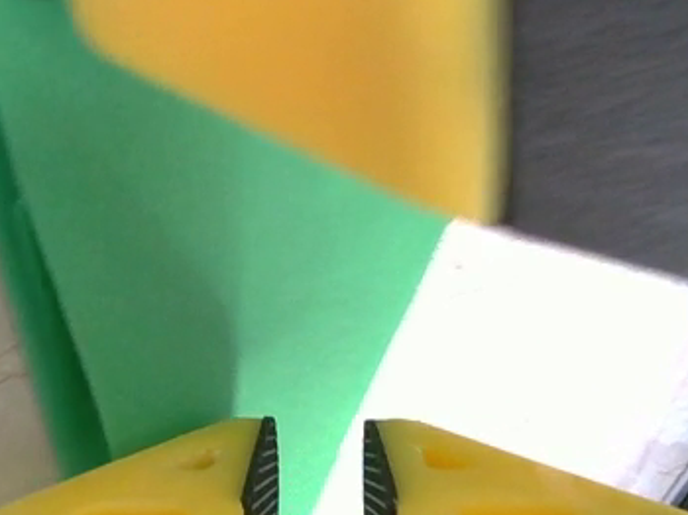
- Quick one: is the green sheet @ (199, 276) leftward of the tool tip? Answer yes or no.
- Yes.
